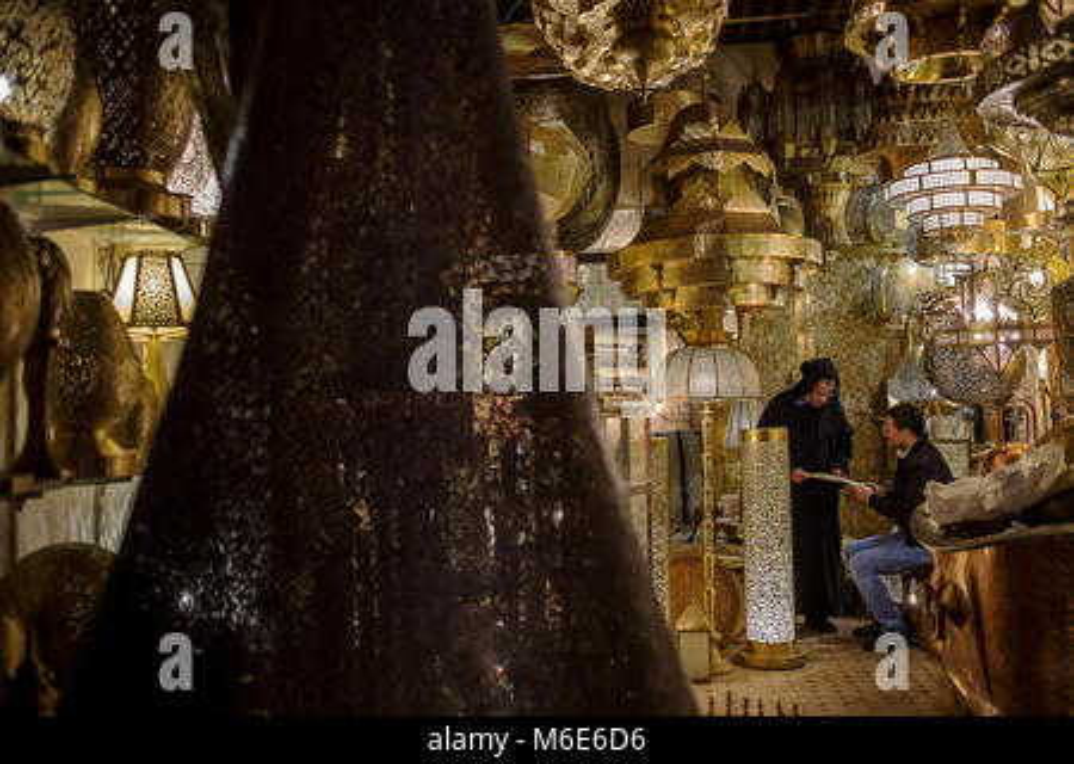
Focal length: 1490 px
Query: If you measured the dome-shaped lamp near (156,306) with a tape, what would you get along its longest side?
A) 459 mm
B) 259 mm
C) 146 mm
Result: A
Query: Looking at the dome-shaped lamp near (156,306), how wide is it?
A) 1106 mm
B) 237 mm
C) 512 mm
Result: B
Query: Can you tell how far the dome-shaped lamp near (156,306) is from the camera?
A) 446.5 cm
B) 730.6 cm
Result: A
